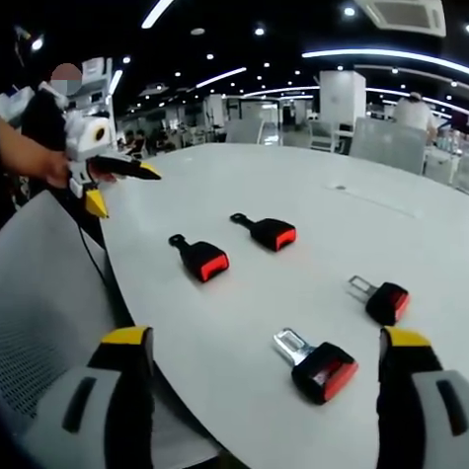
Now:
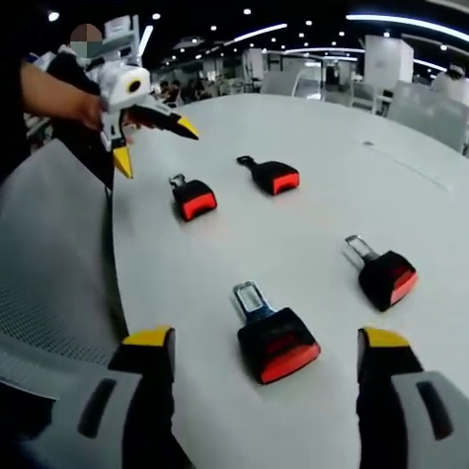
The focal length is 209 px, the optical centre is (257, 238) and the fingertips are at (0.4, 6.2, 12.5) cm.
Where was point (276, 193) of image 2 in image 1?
[279, 248]
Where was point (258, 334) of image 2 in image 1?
[308, 367]
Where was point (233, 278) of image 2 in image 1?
[268, 329]
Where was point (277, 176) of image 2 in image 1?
[279, 233]
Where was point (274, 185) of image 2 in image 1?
[277, 242]
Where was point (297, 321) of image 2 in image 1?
[337, 349]
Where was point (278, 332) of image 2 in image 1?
[324, 361]
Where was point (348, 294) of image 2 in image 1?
[360, 323]
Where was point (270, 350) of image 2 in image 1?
[321, 377]
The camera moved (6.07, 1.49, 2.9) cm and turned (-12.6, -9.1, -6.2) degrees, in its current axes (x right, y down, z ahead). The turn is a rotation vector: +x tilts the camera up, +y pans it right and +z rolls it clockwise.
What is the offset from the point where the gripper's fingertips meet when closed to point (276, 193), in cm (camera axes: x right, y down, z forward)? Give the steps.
In image 1: (279, 248)
Lens distortion: small
Without the rotation = (279, 248) rotated by (12.6, 9.1, 6.2) degrees = (315, 206)
Disparity in x = 315 - 276 = 39 px
Pixels from centre = 315 - 257 = 58 px
Depth = (focal length * move right - pixels from centre * move ahead) / disparity = (209 * 6.07 - 58 * 2.9) / 39 = (1268.63 - 168.2) / 39 = 1100.43 / 39 = 28.2 cm
Right of the camera ≈ 2.7 cm
Down from the camera ≈ -6.3 cm
From the fingertips = (right, down, depth) - fingertips = (2.7, -6.3, 28.2) - (0.4, 6.2, 12.5) = (2.3, -12.5, 15.7) cm
Would closing now pinch that exact spot? no
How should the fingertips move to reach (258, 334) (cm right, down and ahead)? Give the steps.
In image 1: (308, 367)
Lens distortion: too large to triangulate
Depth ≈ 13.4 cm
Right of the camera ≈ 0.1 cm
Down from the camera ≈ 6.6 cm
From the fingertips = (right, down, depth) - fingertips = (0.1, 6.6, 13.4) - (0.4, 6.2, 12.5) = (-0.3, 0.4, 0.9) cm
Would closing now pinch that exact spot? maybe
